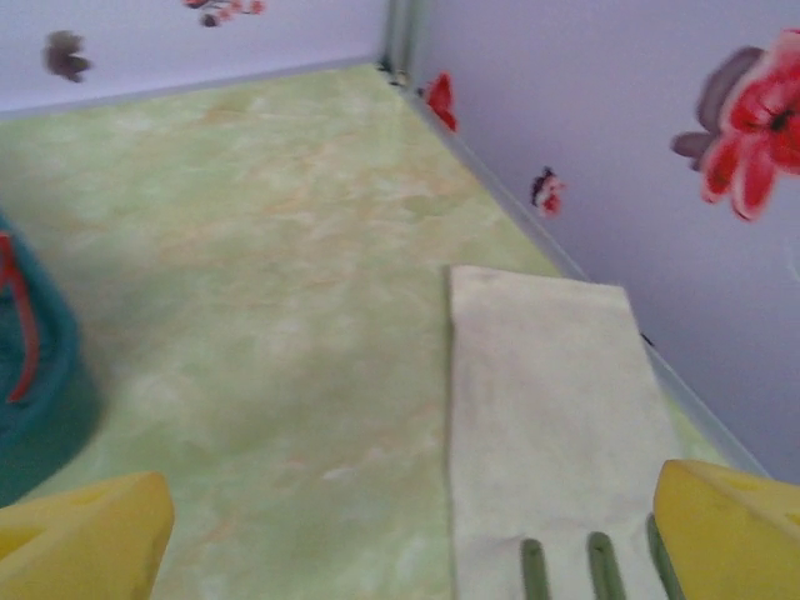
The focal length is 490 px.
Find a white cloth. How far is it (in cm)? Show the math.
Location: (563, 436)
Endpoints: (450, 433), (673, 433)
Apparent size = 673 - 450 = 223 px
Real size ≈ 13.3 cm
Depth = focal length × real size / apparent size = 490 × 13.3 / 223 = 29.2 cm
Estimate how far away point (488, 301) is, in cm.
32.0
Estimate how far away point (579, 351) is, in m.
0.310
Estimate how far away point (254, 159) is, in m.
0.388
